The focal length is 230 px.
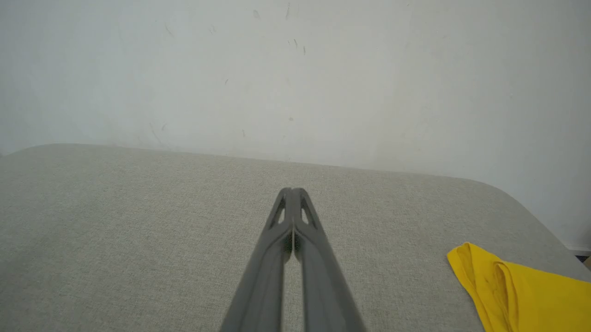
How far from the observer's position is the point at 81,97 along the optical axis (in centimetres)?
60.6

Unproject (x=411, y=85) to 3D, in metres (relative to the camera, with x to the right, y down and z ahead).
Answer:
(0.240, -0.208, 0.475)

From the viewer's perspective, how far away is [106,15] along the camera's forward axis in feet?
1.600

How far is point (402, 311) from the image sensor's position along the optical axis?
201 millimetres

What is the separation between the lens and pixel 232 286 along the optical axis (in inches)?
8.35

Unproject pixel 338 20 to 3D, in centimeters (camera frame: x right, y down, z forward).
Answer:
(8.0, -31.9, 43.8)

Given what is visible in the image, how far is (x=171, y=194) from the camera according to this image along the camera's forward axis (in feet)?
1.084

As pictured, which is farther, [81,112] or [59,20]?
[81,112]

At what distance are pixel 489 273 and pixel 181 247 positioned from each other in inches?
12.80

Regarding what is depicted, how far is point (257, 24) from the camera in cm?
45.9

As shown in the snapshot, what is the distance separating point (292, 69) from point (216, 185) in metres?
0.309

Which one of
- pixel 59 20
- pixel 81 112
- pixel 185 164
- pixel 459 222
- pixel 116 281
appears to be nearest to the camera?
pixel 116 281

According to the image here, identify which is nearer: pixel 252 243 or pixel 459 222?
pixel 252 243

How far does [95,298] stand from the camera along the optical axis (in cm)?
19.6

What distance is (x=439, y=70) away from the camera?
1.486ft

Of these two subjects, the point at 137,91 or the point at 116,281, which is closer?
the point at 116,281

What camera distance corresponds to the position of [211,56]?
1.649 feet

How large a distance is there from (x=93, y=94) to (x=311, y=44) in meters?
0.602

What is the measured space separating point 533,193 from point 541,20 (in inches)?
15.09

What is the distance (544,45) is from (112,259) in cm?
76.4

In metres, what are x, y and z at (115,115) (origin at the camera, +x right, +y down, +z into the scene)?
(-0.506, -0.191, 0.619)

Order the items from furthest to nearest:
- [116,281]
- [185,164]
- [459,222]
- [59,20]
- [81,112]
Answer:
1. [81,112]
2. [59,20]
3. [185,164]
4. [459,222]
5. [116,281]

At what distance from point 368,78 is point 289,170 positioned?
266 mm
